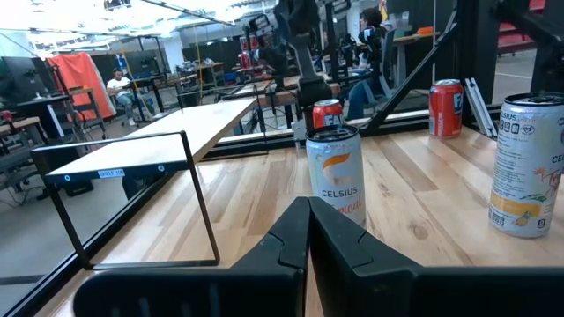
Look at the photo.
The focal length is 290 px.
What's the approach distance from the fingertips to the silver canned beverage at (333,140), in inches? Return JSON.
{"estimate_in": 6.8}
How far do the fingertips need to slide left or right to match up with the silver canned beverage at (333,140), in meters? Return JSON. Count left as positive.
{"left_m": -0.038}
